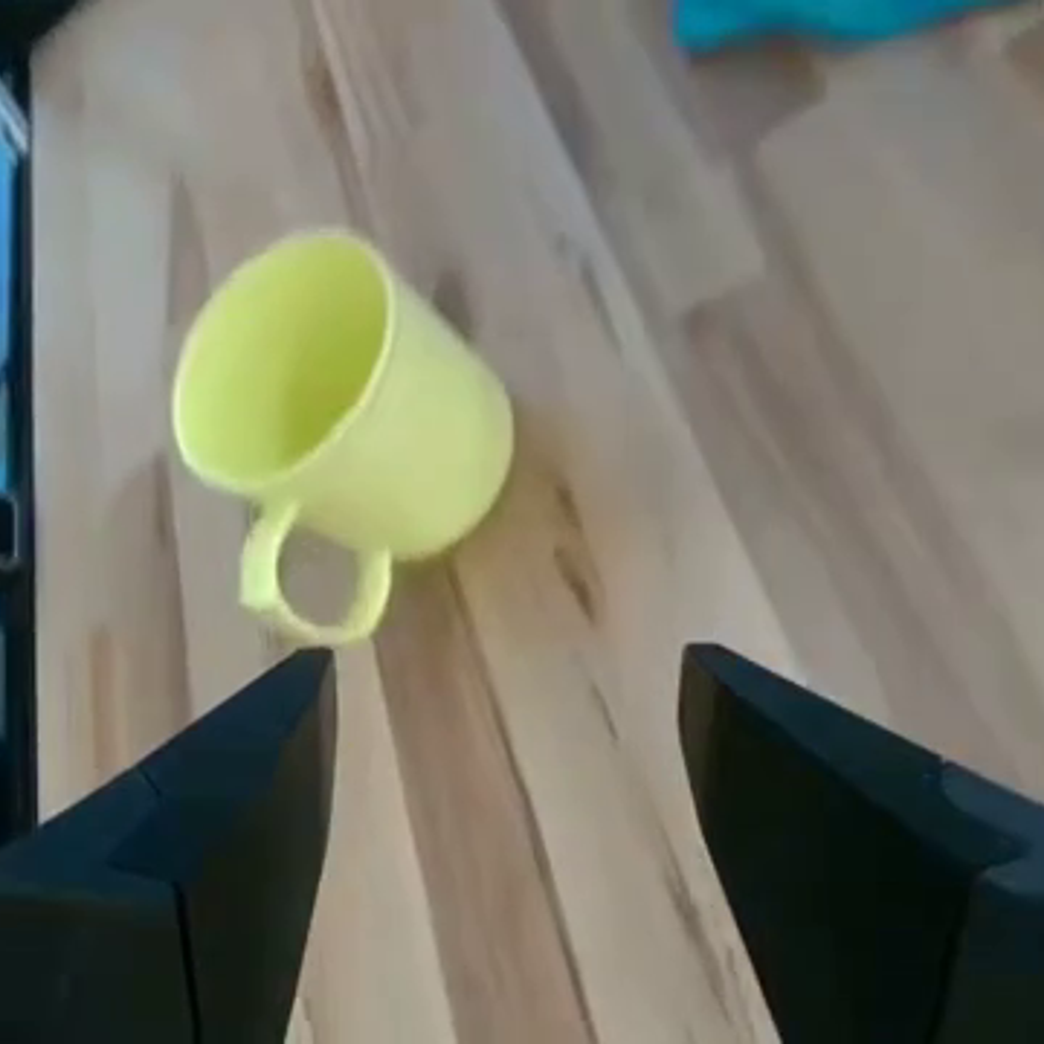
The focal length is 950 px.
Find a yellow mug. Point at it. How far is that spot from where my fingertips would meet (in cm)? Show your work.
Where the fingertips would meet: pixel (519, 685), depth: about 10.9 cm
Yellow mug: pixel (358, 474), depth: about 27.5 cm
Ahead = object depth - fingertip depth = 27.5 - 10.9 = 16.6 cm
Right of the fingertips: about -3.1 cm
Down from the fingertips: about -3.3 cm
Distance = sqrt(ahead^2 + right^2 + down^2) = sqrt(16.6^2 + (-3.1)^2 + (-3.3)^2) = 17.2 cm
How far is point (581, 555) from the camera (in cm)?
31.1
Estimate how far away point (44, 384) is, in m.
0.529
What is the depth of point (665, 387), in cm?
31.6
